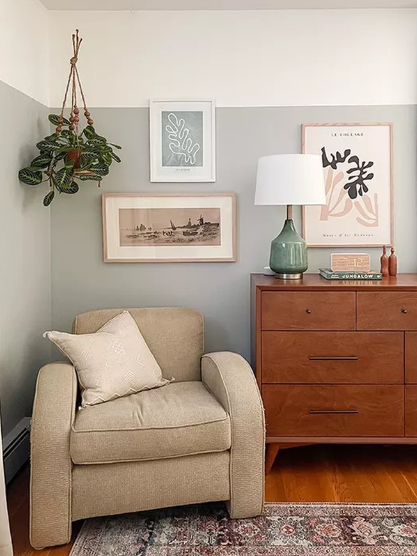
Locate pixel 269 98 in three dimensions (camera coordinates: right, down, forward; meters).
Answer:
(0.35, -1.02, 3.80)

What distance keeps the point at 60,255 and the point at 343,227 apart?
1.62 metres

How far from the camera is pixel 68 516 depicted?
265 centimetres

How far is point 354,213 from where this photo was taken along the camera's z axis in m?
3.84

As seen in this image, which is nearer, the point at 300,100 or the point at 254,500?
the point at 254,500

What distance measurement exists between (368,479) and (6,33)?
275 cm

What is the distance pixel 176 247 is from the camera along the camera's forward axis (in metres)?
3.86

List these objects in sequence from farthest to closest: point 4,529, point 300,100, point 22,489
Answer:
point 300,100, point 22,489, point 4,529

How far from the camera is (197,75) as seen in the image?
379cm

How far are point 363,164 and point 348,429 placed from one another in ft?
4.85

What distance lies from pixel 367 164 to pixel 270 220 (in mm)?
631

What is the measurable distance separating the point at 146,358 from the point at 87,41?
5.99ft

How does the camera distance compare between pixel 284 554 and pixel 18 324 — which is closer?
pixel 284 554

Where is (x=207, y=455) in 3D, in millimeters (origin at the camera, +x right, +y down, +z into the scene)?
(-4, 731, 2800)

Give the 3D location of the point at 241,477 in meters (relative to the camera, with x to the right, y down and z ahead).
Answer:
(0.14, 0.82, 2.82)

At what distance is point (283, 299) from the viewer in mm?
3292

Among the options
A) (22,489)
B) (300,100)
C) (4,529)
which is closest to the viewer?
(4,529)

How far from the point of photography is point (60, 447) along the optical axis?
2629 mm

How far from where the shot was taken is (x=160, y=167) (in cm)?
381

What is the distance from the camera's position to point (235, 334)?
391 centimetres

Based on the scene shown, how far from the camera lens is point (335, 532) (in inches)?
109

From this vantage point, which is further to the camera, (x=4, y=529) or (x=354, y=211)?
(x=354, y=211)

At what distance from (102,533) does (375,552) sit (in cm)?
107
